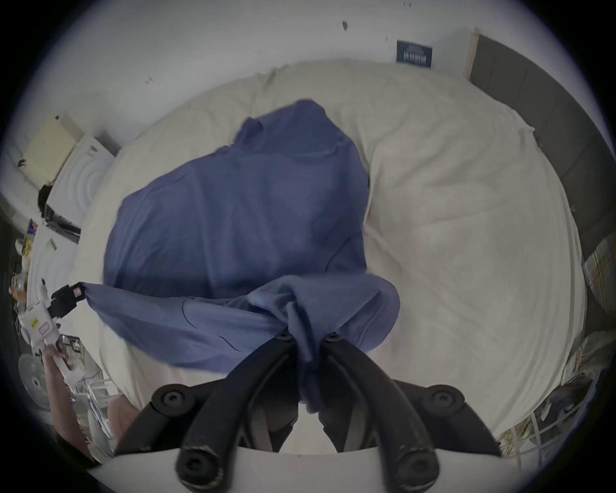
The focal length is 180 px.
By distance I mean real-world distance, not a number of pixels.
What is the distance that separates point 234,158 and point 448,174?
1.116 feet

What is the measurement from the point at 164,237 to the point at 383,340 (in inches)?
13.81

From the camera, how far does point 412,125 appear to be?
0.826 ft

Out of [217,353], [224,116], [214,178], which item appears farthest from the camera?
[224,116]

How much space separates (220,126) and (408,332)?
537 mm

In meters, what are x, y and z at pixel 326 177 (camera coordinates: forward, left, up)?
(0.216, -0.023, 0.086)

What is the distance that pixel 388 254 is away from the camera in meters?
0.19

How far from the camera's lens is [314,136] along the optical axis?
24.8 centimetres

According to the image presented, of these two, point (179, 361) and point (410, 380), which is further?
point (179, 361)

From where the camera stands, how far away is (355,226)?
199mm

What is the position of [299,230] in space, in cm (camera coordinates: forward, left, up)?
(20.2, 0.9, 1.8)

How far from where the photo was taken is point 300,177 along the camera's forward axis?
223 mm

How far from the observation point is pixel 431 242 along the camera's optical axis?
0.609 ft

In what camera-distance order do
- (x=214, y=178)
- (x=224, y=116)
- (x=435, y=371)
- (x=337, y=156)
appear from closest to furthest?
(x=435, y=371) < (x=337, y=156) < (x=214, y=178) < (x=224, y=116)

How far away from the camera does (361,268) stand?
0.616 feet

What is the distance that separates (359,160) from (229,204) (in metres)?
0.19

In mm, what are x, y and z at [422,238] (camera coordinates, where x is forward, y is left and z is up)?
(189, -135, 9)

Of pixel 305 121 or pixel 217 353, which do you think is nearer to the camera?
pixel 217 353

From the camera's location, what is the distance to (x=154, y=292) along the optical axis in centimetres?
22.2

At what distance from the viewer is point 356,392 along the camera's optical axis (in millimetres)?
50

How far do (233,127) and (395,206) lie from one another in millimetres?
378

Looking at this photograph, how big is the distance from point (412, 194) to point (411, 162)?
0.06m

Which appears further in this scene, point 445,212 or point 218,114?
point 218,114
